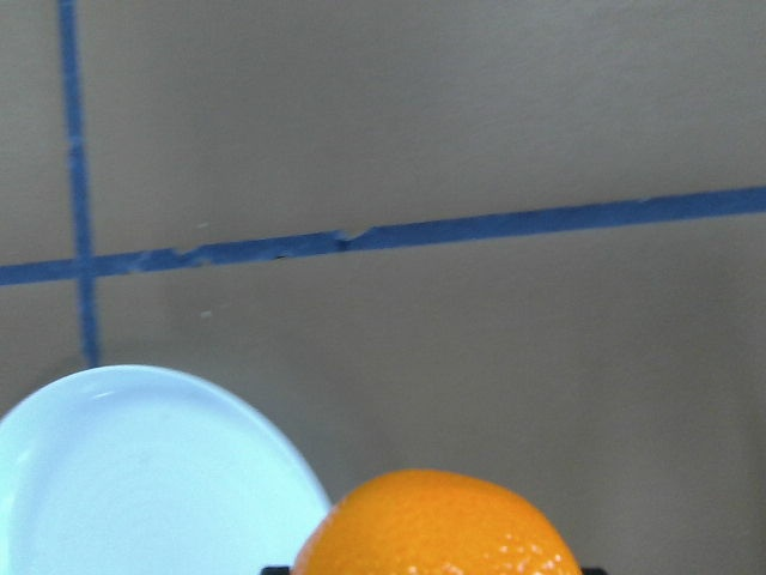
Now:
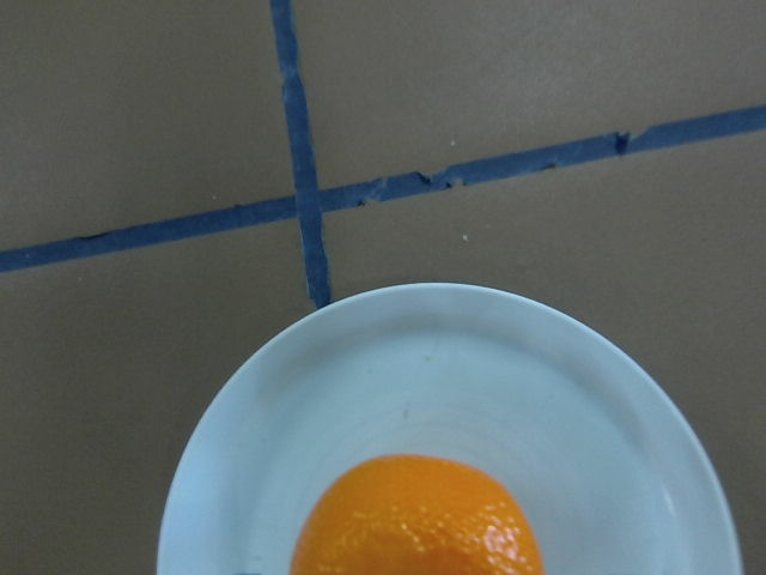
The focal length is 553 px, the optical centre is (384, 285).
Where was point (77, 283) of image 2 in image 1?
out of view
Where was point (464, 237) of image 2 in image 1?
[208, 313]
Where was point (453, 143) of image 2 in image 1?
[205, 224]
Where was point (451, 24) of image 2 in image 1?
[215, 106]
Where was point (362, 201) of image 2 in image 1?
[127, 270]
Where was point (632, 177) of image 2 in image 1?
[347, 274]
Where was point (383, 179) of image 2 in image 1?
[146, 251]
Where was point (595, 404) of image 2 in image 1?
[283, 468]
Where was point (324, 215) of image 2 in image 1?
[97, 279]
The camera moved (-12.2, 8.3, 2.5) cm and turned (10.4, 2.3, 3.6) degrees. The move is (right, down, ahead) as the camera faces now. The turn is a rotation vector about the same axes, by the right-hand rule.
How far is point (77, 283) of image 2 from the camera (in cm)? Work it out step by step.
Same point in image 1: out of view, so can't triangulate
Estimated depth ≈ 23.8 cm
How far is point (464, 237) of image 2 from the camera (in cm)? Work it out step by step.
Same point in image 1: (208, 313)
Lens distortion: small
With the camera's turn undone = (208, 313) rotated by (-10.4, -2.3, -3.6) degrees = (183, 429)
Parallax in x = 183 - 464 = -281 px
Pixels from centre = 183 - 384 = -201 px
Depth = (focal length * move right - pixels from centre * move ahead) / parallax = (553 * (-12.2) - (-201) * 2.5) / (-281) = (-6746.6 - (-502.5)) / (-281) = -6244.1 / (-281) = 22.2 cm
